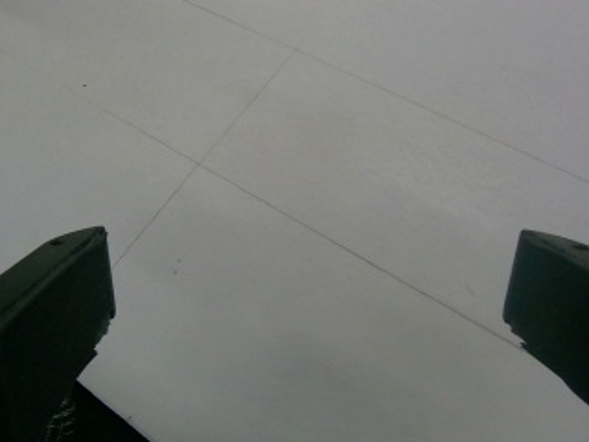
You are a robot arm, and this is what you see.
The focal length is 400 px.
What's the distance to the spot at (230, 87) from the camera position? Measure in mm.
Maybe 224 millimeters.
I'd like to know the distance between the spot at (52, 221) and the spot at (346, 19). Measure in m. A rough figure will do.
roughly 0.20 meters
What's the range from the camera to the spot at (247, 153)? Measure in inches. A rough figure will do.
That's 8 inches.
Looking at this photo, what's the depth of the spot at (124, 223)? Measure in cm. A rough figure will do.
That's 19 centimeters.
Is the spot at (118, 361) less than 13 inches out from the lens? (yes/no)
Yes.
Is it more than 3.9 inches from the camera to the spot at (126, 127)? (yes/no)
Yes.
